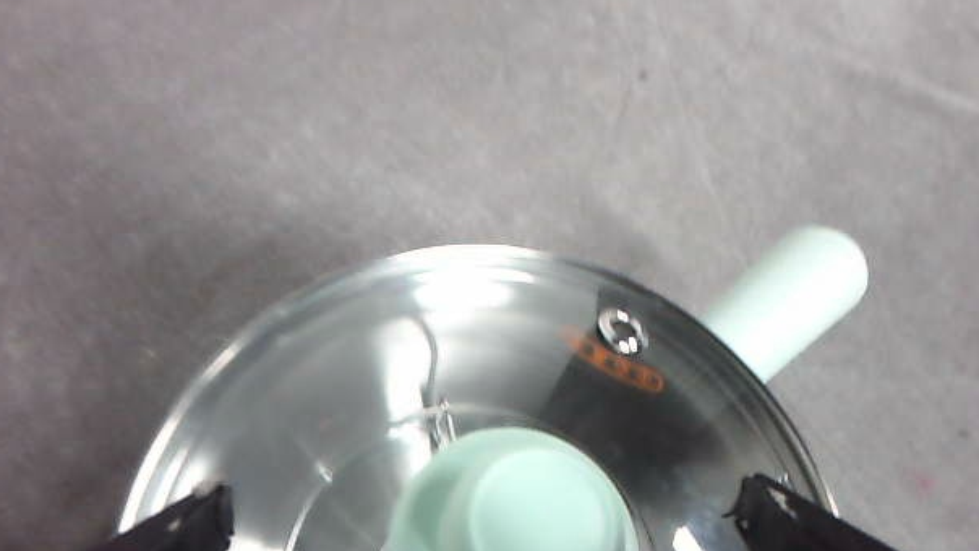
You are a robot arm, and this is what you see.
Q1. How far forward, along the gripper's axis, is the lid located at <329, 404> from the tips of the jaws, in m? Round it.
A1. ~0.06 m

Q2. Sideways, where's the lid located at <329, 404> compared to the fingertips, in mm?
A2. 41 mm to the left

